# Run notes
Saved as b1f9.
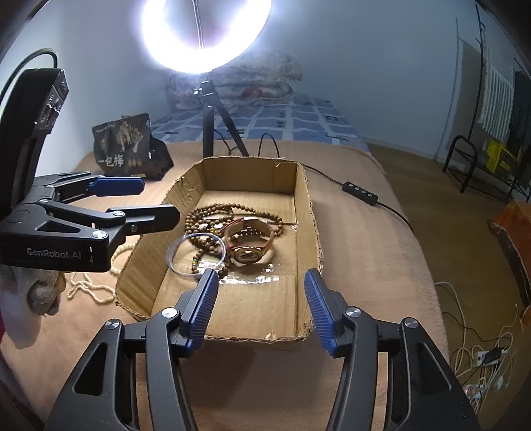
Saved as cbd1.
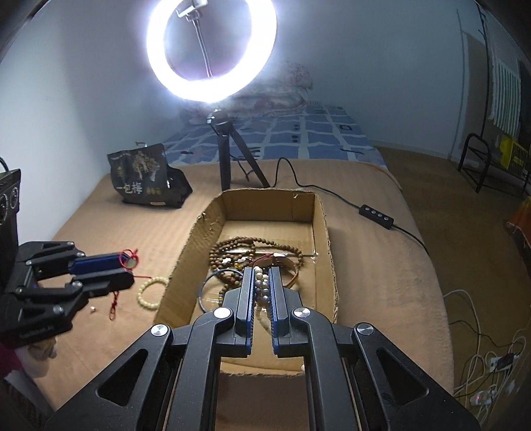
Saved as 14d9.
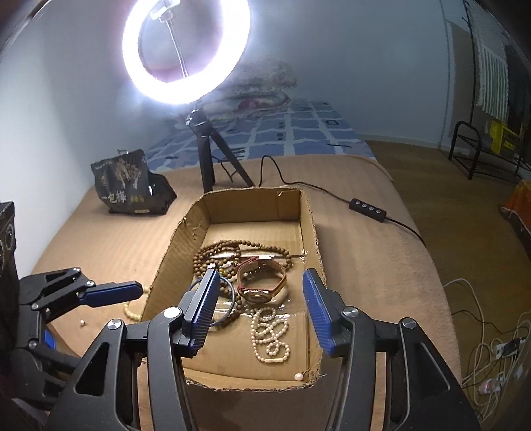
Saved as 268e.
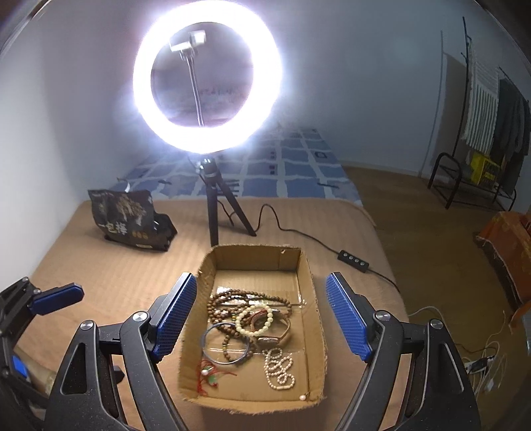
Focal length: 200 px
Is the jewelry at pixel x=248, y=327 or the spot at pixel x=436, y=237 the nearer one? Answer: The jewelry at pixel x=248, y=327.
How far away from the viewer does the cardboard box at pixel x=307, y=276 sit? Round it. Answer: 31 centimeters.
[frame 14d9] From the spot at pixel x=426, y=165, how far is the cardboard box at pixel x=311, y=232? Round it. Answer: 146 centimeters.
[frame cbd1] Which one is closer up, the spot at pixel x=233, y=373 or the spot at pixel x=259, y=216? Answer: The spot at pixel x=233, y=373.
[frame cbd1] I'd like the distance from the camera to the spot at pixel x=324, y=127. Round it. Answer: 84 centimeters.
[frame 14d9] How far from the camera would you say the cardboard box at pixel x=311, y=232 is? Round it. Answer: 24 centimeters.
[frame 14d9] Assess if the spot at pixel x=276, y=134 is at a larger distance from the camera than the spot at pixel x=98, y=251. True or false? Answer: True.
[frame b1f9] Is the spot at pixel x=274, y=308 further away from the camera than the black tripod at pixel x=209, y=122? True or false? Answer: False.
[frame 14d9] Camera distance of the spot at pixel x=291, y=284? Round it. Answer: 24 centimeters.
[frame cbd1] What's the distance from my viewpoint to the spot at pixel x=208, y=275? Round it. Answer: 28 centimeters.
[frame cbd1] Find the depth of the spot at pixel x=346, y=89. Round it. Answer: 118 centimeters.
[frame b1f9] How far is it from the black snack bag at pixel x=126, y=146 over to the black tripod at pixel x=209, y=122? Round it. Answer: 22 centimeters.
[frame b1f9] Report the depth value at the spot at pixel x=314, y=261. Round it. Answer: 18 centimeters.
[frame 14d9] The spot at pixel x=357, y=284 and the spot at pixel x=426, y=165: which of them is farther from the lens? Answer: The spot at pixel x=426, y=165.
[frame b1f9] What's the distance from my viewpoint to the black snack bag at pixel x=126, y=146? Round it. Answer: 37 centimeters.
